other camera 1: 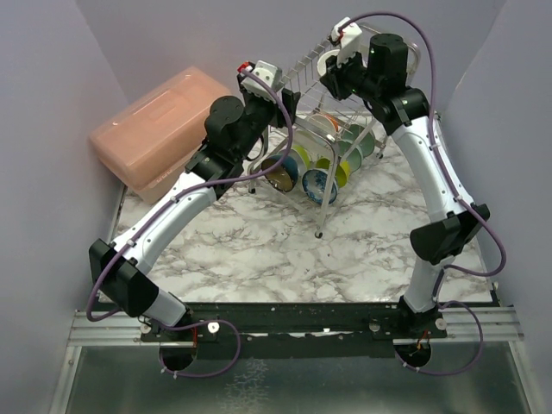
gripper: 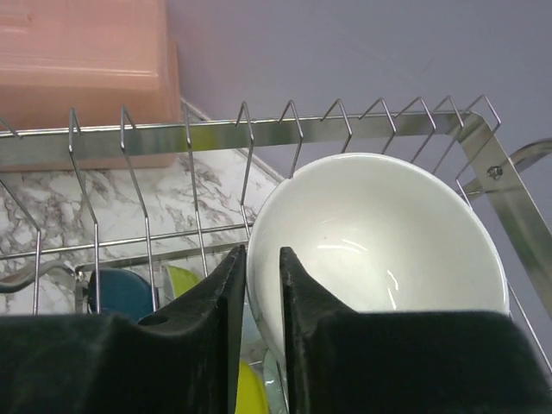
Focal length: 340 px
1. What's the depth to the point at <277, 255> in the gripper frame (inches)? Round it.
6 inches
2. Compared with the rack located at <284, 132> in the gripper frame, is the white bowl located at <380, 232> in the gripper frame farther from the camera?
no
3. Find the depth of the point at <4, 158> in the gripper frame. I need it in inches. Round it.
7 inches
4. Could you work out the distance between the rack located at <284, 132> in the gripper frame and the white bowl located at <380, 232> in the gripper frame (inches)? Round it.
3 inches
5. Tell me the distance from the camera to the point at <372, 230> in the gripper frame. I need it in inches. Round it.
8 inches
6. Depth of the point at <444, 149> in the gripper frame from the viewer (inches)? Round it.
16 inches
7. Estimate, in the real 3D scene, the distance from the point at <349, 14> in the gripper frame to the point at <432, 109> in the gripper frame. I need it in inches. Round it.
6 inches
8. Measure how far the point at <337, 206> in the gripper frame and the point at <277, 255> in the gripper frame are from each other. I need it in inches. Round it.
2 inches
